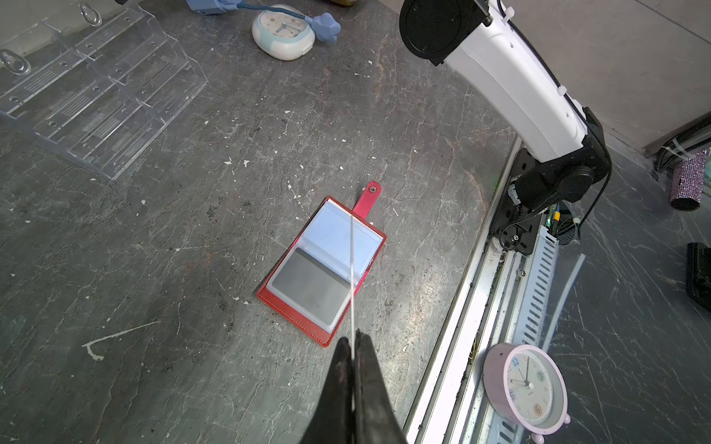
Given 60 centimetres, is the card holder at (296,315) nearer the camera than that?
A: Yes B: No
A
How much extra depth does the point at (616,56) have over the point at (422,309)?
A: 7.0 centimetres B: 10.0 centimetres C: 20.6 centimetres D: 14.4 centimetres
D
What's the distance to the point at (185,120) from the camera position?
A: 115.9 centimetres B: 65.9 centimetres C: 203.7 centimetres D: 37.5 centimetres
D
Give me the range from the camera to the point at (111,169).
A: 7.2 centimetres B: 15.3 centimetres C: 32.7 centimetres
C
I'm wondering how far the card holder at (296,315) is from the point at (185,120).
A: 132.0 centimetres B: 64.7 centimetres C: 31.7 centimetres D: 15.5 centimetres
C
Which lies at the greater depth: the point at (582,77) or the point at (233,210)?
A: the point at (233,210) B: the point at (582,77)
B
